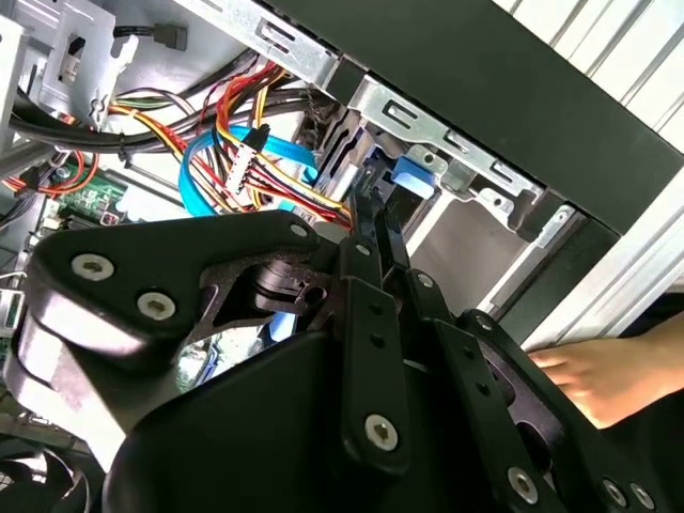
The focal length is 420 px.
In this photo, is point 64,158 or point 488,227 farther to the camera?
point 64,158

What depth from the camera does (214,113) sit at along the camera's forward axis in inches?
9.00

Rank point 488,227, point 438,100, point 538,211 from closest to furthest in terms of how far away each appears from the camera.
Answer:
point 438,100, point 538,211, point 488,227

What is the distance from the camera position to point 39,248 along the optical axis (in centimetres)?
6.8

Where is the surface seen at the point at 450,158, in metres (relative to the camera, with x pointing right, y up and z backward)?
(0.043, 0.038, -0.167)

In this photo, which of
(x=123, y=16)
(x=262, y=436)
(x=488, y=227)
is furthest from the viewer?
(x=123, y=16)

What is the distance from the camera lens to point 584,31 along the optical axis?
0.30 m

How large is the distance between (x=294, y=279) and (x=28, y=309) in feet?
0.19

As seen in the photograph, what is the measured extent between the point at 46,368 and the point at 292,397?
0.04m

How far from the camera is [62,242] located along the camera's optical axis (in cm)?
7.1

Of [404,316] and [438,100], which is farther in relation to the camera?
[438,100]

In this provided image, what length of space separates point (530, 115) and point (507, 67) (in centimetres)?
1.9

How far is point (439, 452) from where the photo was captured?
0.246 ft

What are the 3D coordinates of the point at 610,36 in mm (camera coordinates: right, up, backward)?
(194, 156, -299)

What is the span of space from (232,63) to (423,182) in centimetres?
17.9

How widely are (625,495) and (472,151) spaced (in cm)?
10.9

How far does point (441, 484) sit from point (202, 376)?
345 mm

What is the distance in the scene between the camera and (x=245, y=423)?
0.07 m

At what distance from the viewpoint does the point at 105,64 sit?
222mm

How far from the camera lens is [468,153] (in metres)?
0.15

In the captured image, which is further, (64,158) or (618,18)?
(618,18)

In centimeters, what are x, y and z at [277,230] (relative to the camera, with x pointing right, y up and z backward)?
(-1.6, 0.6, -10.7)

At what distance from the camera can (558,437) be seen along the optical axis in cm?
9.4
